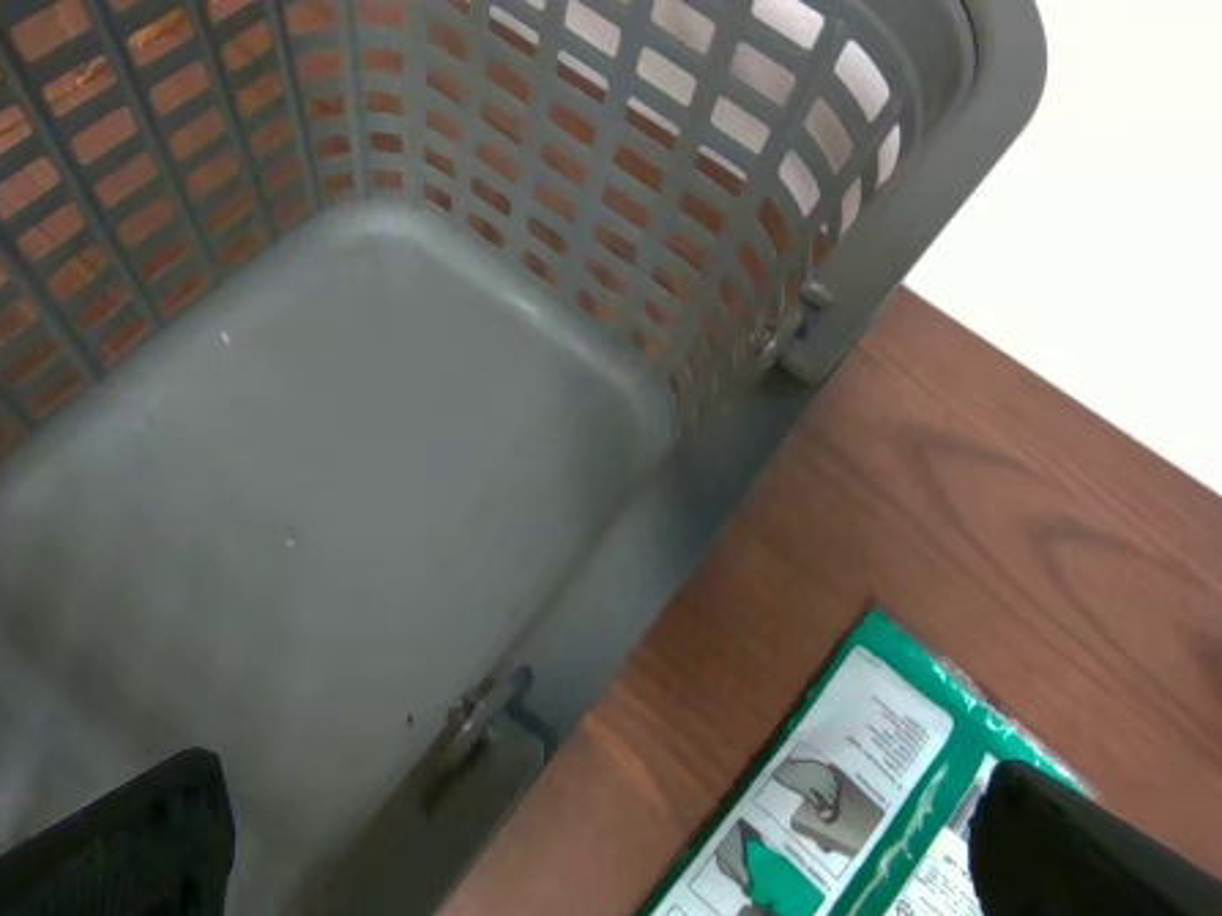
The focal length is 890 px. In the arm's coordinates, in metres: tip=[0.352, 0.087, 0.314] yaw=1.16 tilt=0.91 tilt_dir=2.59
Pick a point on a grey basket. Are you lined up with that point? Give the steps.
Grey basket: pixel (482, 222)
Spot straight below the gripper: (467, 885)
Offset right in the picture: about -0.018 m
Offset up in the picture: about 0.321 m
Picture right, in the arm's axes = (cos(yaw), sin(yaw)) = (cos(1.16), sin(1.16)) = (0.399, 0.917)
Picture up, in the arm's axes = (-sin(yaw), cos(yaw)) = (-0.917, 0.399)
Move = offset right * picture right + offset up * picture up = -0.018 * (0.399, 0.917) + 0.321 * (-0.917, 0.399) = (-0.302, 0.112) m
Target = tip + move = (0.352, 0.087) + (-0.302, 0.112) = (0.050, 0.199) m
Length of the move = sqrt((-0.302)^2 + 0.112^2) = 0.322 m
Lined up (within 0.02 m)? 0.322 >= 0.02, so no
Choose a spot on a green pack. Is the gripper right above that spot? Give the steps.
Green pack: pixel (816, 892)
Spot straight below the gripper: (467, 885)
Offset right in the picture: about 0.153 m
Offset up in the picture: about -0.001 m
Picture right, in the arm's axes = (cos(yaw), sin(yaw)) = (cos(1.16), sin(1.16)) = (0.399, 0.917)
Picture up, in the arm's axes = (-sin(yaw), cos(yaw)) = (-0.917, 0.399)
Move = offset right * picture right + offset up * picture up = 0.153 * (0.399, 0.917) + (-0.001) * (-0.917, 0.399) = (0.062, 0.140) m
Target = tip + move = (0.352, 0.087) + (0.062, 0.140) = (0.414, 0.227) m
Length of the move = sqrt(0.062^2 + 0.140^2) = 0.153 m
Lined up (within 0.02 m)? 0.153 >= 0.02, so no
